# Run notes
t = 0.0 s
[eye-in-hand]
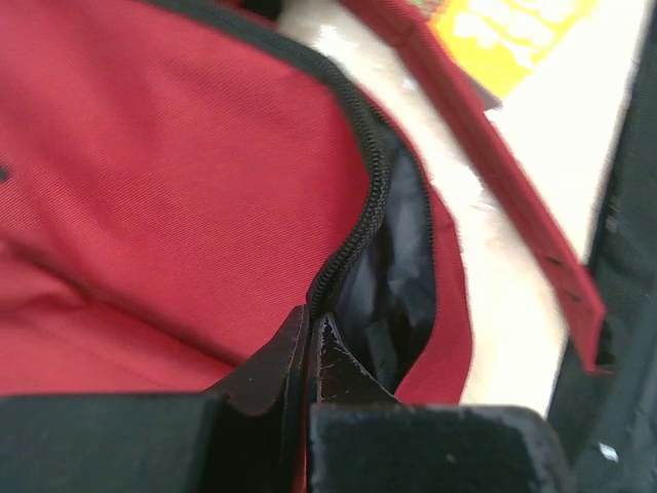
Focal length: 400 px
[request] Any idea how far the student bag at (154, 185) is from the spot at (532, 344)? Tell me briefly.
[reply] Approximately 23.2 cm.
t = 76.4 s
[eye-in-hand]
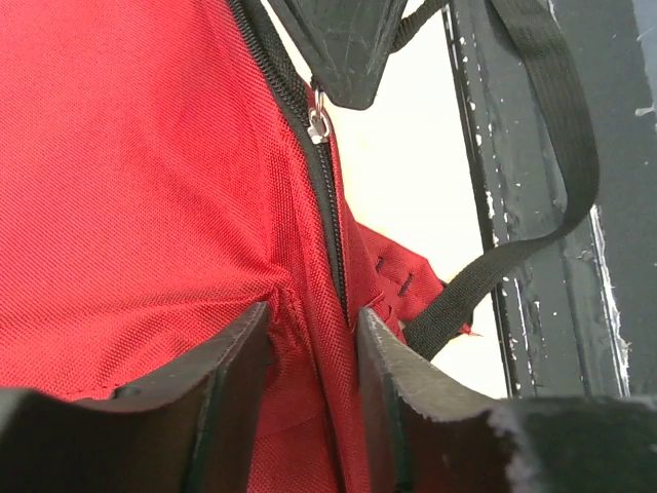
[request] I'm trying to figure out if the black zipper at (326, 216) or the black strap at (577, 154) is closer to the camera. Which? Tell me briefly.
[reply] The black zipper sits closer.
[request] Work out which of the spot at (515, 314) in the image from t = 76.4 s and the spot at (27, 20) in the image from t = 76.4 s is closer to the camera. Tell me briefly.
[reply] Going with the spot at (27, 20) in the image from t = 76.4 s.
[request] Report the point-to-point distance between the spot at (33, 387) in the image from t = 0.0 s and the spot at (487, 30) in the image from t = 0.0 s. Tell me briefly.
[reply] Straight line: 30.0 cm.
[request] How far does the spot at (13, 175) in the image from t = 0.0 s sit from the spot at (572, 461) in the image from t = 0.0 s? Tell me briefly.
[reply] My estimate is 36.5 cm.
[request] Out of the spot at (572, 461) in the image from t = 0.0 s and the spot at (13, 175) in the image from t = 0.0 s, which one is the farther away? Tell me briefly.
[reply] It's the spot at (572, 461) in the image from t = 0.0 s.
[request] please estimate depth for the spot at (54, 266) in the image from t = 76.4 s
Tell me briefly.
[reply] Close to 16.5 cm.
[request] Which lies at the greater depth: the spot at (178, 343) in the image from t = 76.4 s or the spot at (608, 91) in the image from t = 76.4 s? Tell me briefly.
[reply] The spot at (608, 91) in the image from t = 76.4 s, I'd say.
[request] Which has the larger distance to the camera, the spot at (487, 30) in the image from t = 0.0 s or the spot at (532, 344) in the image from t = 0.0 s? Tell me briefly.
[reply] The spot at (532, 344) in the image from t = 0.0 s is further.
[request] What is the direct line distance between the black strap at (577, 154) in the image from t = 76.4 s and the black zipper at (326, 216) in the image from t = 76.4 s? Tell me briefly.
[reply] Roughly 20.2 cm.
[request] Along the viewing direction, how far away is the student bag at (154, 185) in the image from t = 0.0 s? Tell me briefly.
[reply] It's roughly 21.0 cm from the lens.
